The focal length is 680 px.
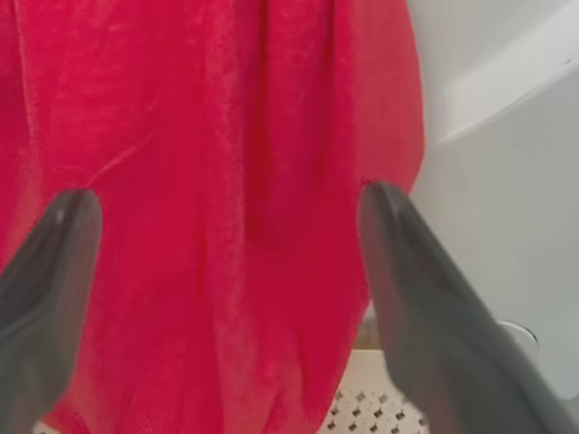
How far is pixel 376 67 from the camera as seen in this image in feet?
0.639

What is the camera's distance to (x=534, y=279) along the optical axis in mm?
312

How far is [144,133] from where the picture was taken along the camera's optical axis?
0.198 metres

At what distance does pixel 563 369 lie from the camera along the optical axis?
1.243 feet

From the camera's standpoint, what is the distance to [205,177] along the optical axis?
19.9 centimetres

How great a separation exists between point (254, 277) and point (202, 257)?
0.020 m

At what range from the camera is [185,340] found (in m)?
0.234

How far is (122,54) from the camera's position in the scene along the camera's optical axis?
7.37 inches

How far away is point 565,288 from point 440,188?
0.098 meters

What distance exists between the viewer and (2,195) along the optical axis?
23.0cm

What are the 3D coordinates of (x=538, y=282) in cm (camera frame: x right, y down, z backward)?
(10.9, 2.8, -31.4)

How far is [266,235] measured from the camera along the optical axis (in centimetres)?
22.2

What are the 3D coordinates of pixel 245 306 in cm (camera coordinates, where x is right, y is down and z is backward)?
(-1.5, 2.8, -22.1)

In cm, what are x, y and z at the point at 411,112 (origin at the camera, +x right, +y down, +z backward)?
(3.7, -3.2, -20.9)
